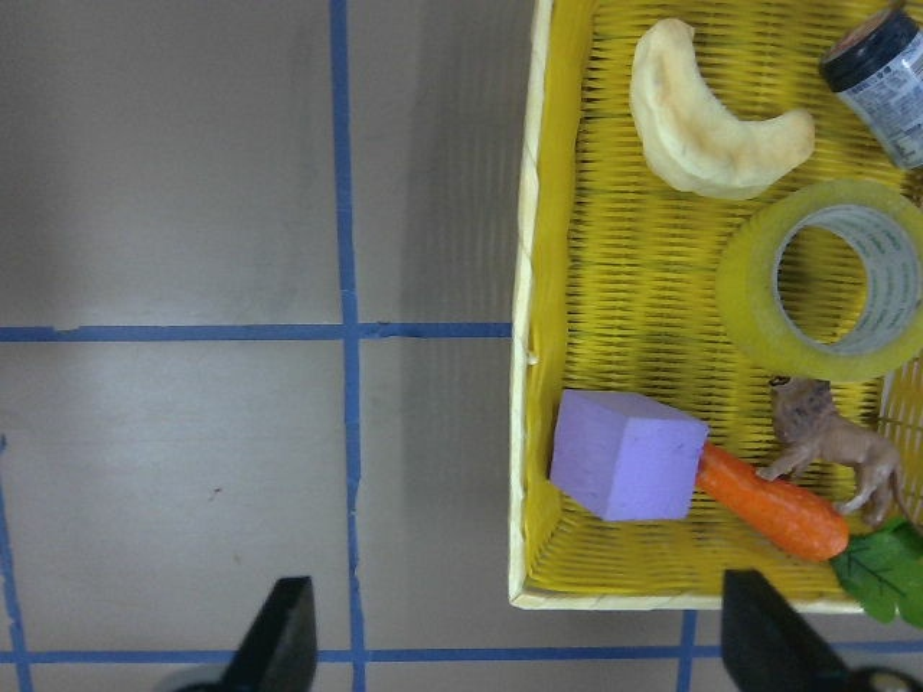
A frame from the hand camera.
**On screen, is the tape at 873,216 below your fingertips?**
no

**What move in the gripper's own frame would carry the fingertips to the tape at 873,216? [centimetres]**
right by 21.4 centimeters, up by 10.5 centimeters and forward by 22.4 centimeters

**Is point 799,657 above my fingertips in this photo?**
no

